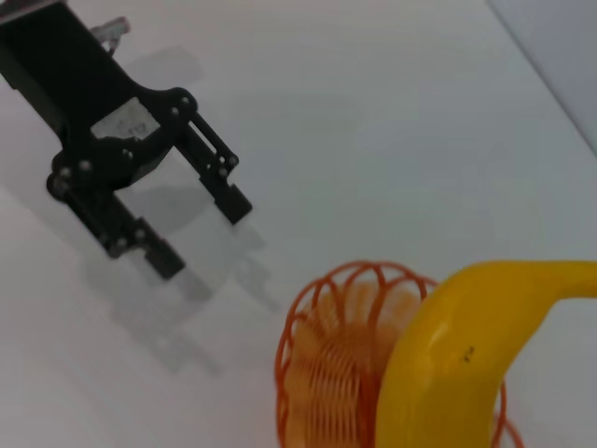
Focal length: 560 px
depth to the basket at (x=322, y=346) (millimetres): 328
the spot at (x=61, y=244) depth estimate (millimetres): 354
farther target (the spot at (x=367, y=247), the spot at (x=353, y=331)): spot at (x=367, y=247)
